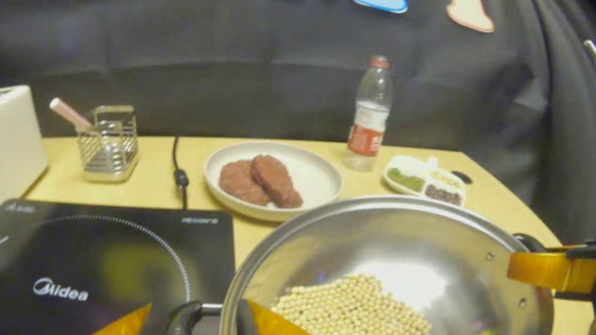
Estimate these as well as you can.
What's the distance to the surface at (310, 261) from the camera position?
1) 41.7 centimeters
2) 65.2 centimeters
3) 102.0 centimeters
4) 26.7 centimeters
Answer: 4) 26.7 centimeters
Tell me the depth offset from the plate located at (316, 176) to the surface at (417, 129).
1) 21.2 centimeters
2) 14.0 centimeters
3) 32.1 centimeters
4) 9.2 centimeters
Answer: 1) 21.2 centimeters
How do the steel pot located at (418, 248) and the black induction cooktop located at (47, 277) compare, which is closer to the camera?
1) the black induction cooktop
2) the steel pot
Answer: 1) the black induction cooktop
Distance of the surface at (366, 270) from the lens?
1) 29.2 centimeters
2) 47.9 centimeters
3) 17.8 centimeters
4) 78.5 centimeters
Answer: 1) 29.2 centimeters
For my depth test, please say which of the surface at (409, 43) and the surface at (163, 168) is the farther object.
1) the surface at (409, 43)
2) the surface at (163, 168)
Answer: 1) the surface at (409, 43)
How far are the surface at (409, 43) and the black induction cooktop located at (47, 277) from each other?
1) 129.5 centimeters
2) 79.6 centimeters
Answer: 2) 79.6 centimeters
